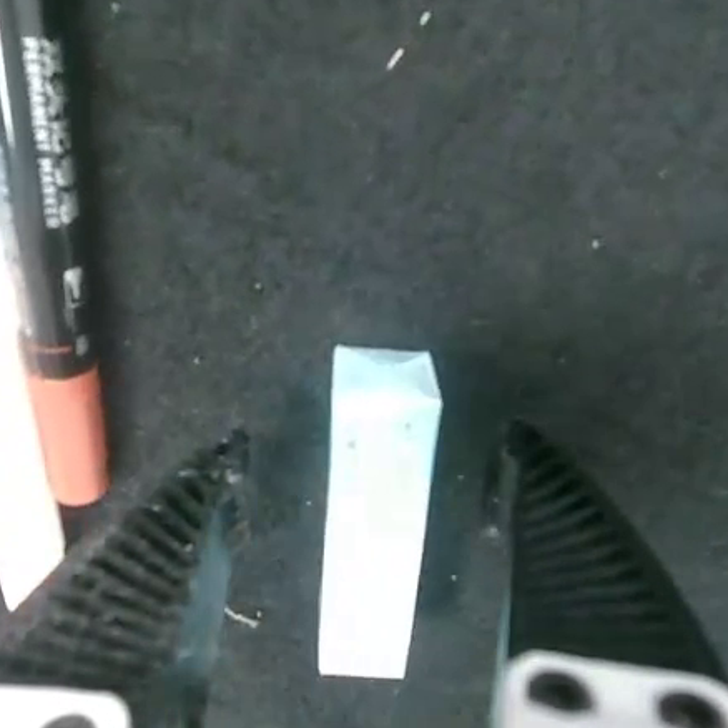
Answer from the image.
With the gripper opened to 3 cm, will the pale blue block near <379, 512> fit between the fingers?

Yes

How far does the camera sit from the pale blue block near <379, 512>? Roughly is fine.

12 cm

